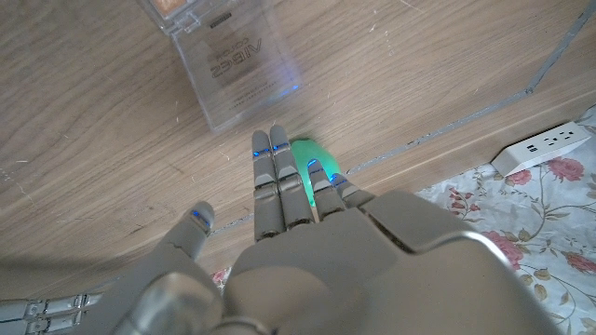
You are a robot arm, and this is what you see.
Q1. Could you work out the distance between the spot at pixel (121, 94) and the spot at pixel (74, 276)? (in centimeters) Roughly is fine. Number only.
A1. 47

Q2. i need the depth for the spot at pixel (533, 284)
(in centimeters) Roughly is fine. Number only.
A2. 39

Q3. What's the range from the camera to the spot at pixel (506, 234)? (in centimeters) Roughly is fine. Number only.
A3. 45

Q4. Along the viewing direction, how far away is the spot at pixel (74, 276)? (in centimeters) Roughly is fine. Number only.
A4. 42

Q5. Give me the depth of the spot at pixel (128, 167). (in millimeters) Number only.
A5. 232

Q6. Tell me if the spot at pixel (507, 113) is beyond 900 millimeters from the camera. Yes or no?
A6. No

